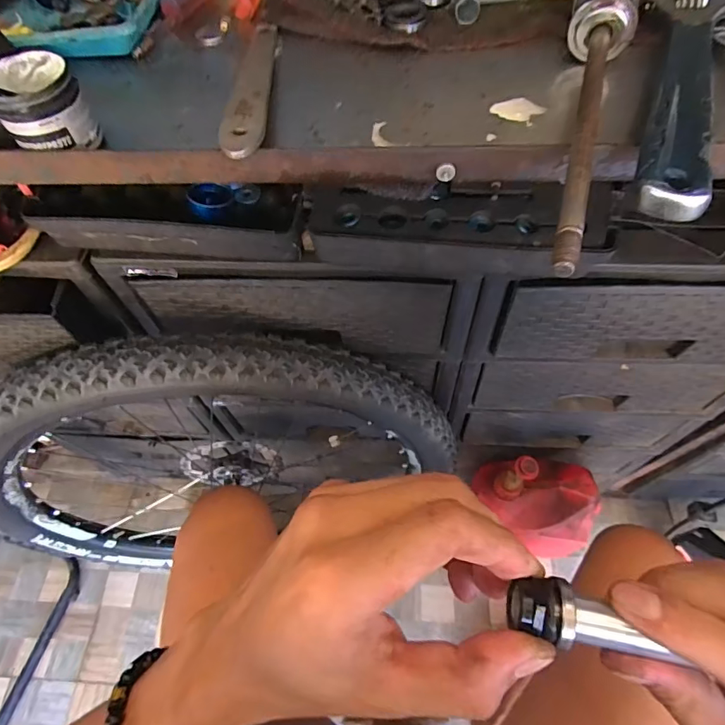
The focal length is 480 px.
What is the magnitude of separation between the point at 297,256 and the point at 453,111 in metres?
0.169

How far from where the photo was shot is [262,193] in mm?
435

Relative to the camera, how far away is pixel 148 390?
1.537 feet

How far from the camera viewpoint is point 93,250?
0.438m

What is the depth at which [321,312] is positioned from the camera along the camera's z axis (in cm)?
48.1

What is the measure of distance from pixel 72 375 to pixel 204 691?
1.175 feet

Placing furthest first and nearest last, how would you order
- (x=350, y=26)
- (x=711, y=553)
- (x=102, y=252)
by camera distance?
1. (x=711, y=553)
2. (x=102, y=252)
3. (x=350, y=26)

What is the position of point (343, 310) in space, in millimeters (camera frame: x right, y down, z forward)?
(-19, -52, 476)

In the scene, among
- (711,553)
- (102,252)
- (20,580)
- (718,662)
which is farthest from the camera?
(20,580)

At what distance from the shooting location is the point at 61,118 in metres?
0.301

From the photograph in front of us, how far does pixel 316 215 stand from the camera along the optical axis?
399mm

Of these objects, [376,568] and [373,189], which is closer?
[376,568]

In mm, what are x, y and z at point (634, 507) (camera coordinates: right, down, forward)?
(613, 325, 1070)

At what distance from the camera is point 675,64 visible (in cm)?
30.2

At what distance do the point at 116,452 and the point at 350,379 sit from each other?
0.709 m

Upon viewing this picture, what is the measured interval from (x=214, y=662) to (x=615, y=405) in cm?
62.5

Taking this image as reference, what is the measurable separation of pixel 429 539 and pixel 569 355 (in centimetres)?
42.3

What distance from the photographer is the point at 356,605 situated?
15.8cm

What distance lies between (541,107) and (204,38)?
28.6 cm

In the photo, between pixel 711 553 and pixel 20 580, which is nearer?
pixel 711 553

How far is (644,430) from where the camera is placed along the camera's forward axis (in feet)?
2.382

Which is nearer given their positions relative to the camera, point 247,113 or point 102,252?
point 247,113

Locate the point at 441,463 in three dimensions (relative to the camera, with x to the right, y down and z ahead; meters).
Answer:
(0.116, 0.147, 0.694)
